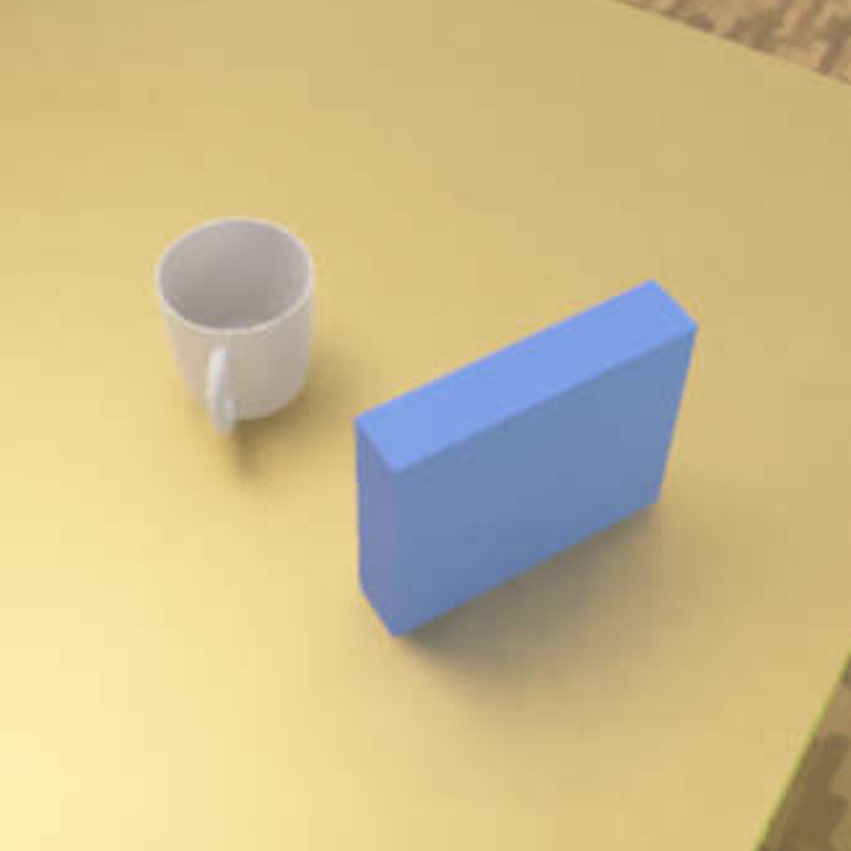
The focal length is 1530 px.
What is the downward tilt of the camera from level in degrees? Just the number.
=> 52
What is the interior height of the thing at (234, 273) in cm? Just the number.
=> 8
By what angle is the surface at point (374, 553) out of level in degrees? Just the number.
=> 90
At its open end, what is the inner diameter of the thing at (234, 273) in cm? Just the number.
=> 8
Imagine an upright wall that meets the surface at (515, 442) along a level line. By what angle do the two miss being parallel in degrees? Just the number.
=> 0
